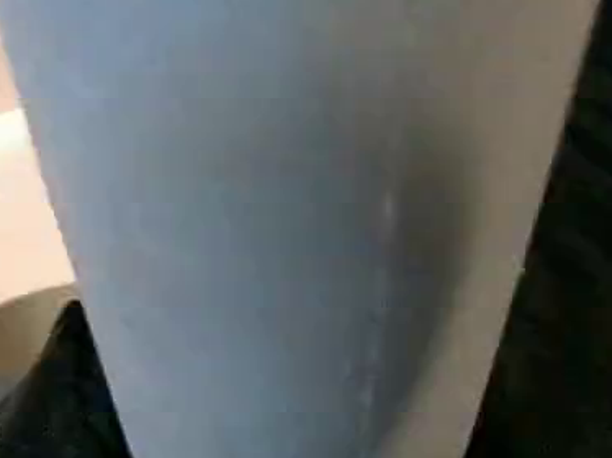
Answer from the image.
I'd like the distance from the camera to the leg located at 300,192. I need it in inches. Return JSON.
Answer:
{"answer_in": 1.8}
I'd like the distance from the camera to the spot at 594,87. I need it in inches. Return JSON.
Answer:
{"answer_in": 12.0}
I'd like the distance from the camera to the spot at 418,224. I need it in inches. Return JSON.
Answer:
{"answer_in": 1.8}
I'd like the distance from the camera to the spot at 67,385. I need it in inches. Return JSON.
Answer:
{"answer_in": 2.9}
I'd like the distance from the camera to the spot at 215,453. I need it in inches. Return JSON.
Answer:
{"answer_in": 2.4}
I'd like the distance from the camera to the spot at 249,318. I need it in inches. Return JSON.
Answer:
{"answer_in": 2.0}
